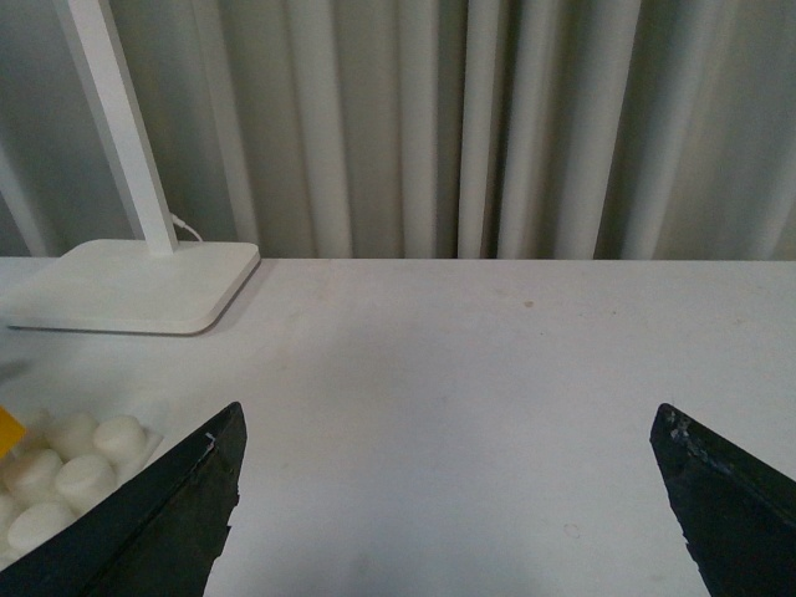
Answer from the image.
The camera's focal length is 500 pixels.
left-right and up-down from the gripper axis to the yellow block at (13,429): Left by 20.8 centimeters, down by 11.3 centimeters.
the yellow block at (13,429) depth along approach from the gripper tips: 11.1 centimeters.
